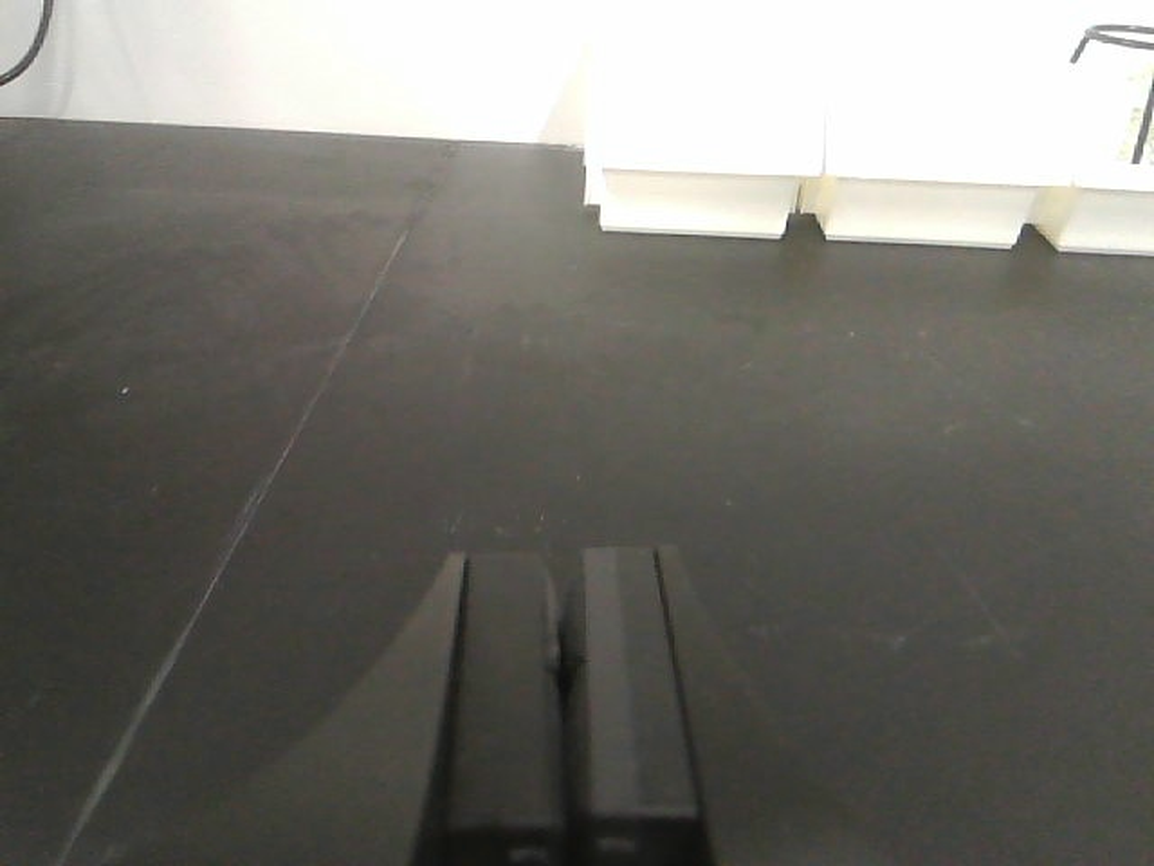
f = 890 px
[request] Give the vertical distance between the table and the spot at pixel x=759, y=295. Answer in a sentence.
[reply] Relative to the table, the height of the spot at pixel x=759, y=295 is 0.0 inches.
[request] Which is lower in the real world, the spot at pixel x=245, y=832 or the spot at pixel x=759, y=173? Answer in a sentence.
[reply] The one that's lower is the spot at pixel x=759, y=173.
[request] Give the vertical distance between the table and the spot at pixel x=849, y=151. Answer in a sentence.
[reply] Relative to the table, the height of the spot at pixel x=849, y=151 is 2.6 inches.
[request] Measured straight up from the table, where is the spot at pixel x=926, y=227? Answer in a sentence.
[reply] Measured up from the table, the spot at pixel x=926, y=227 is at 0.6 inches.
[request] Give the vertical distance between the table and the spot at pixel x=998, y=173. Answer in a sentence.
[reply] The spot at pixel x=998, y=173 is 2.4 inches above the table.
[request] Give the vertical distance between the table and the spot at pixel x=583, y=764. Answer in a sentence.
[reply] Measured up from the table, the spot at pixel x=583, y=764 is at 6.6 inches.
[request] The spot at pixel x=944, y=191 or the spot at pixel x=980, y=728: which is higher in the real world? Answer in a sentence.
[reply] Of the spot at pixel x=944, y=191 and the spot at pixel x=980, y=728, the spot at pixel x=944, y=191 is higher.
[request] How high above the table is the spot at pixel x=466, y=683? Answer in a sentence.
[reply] Measured up from the table, the spot at pixel x=466, y=683 is at 6.5 inches.
